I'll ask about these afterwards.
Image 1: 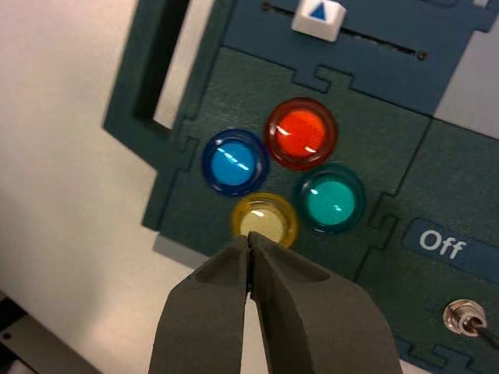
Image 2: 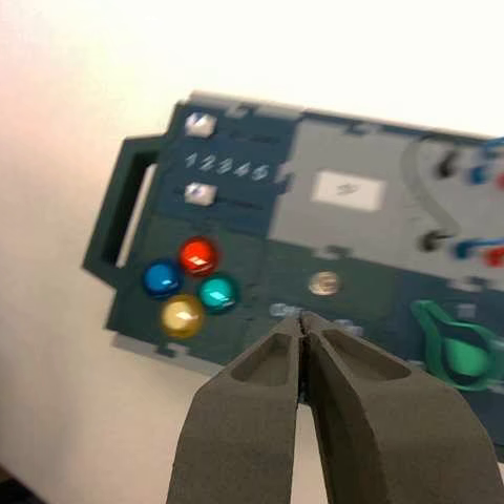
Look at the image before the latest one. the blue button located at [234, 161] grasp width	3.2 cm
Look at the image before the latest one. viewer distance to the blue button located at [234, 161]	15.4 cm
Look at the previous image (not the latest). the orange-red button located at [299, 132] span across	3.3 cm
